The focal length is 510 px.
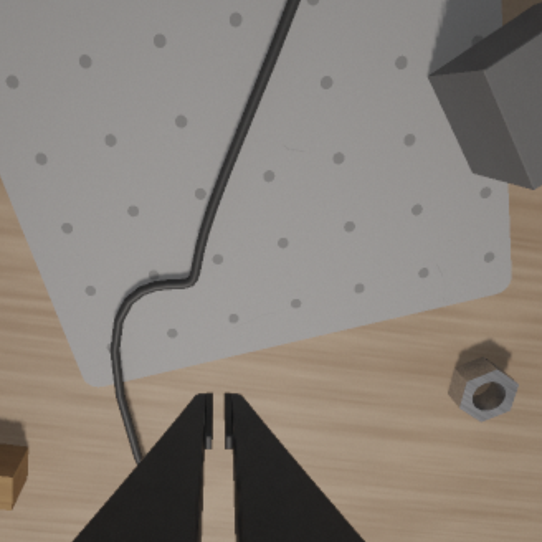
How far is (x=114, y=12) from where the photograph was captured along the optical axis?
0.789 feet

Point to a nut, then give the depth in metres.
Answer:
(488, 399), 0.326 metres

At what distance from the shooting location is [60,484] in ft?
1.052

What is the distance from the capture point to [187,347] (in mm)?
297

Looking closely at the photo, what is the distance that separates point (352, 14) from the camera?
0.254m

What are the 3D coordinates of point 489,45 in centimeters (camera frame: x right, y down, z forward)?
(9.6, -9.9, 24.4)

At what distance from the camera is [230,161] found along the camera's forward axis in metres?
0.262

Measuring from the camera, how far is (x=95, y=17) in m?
0.240

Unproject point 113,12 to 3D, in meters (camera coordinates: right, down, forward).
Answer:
(-0.075, -0.120, 0.240)

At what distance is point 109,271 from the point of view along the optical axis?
278mm

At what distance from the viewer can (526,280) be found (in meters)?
0.311
